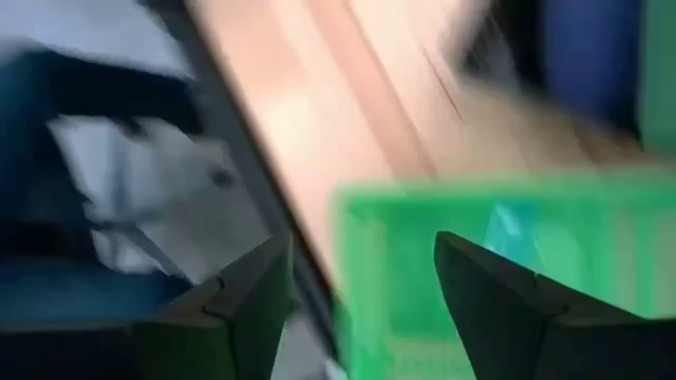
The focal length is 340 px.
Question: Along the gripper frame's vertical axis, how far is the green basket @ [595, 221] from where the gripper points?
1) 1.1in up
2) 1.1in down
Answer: 2) 1.1in down

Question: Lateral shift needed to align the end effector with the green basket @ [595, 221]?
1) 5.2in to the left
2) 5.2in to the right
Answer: 2) 5.2in to the right

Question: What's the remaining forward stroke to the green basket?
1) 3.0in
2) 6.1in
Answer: 1) 3.0in

